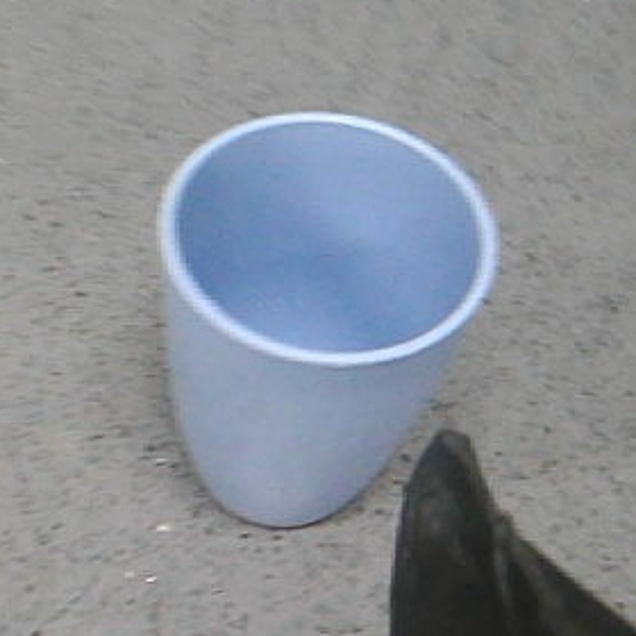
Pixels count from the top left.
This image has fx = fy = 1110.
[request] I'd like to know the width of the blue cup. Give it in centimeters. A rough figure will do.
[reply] Roughly 7 centimeters
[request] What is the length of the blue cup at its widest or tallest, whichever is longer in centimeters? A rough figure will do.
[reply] Roughly 11 centimeters
